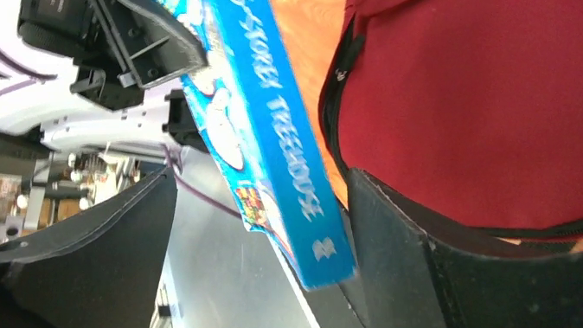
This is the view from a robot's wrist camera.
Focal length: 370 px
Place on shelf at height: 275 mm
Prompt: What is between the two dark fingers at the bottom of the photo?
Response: A blue book or box with white lettering is between the fingers.

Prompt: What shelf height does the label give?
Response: 275 mm

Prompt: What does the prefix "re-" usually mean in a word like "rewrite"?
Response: It usually means to do something again.

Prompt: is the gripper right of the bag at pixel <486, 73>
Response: no

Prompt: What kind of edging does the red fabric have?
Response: Black trim

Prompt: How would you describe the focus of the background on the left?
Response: Blurry

